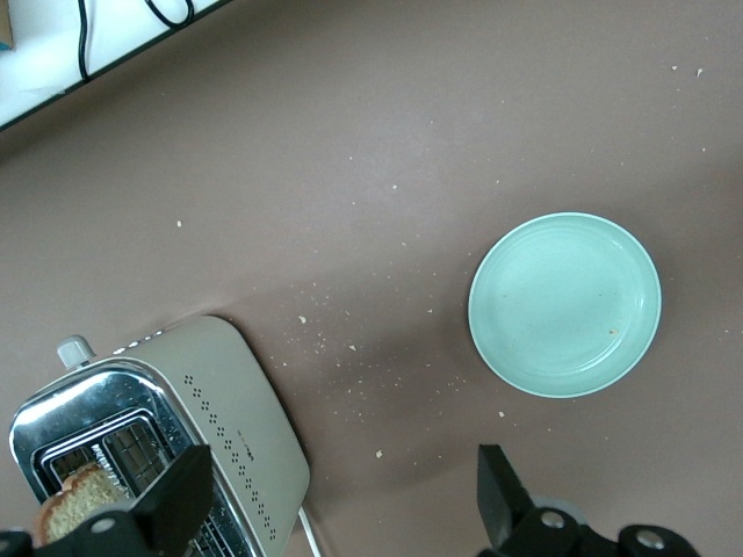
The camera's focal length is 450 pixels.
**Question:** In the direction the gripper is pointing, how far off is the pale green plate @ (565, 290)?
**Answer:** 12.7 in along the approach axis.

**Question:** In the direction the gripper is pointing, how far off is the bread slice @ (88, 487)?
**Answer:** 7.2 in along the approach axis.

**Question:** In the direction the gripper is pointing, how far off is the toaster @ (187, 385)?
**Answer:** 8.0 in along the approach axis.

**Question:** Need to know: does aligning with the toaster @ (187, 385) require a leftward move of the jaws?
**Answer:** Yes.

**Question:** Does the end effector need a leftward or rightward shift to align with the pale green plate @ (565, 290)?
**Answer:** Easy: right.

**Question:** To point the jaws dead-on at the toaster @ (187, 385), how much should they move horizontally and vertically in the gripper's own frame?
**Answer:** The gripper should go 5.7 in to the left and 1.6 in down.

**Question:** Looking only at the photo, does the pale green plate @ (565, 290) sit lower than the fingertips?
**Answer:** No.

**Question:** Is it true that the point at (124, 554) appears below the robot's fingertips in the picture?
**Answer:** Yes.

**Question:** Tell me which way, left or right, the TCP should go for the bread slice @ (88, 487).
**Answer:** Easy: left.

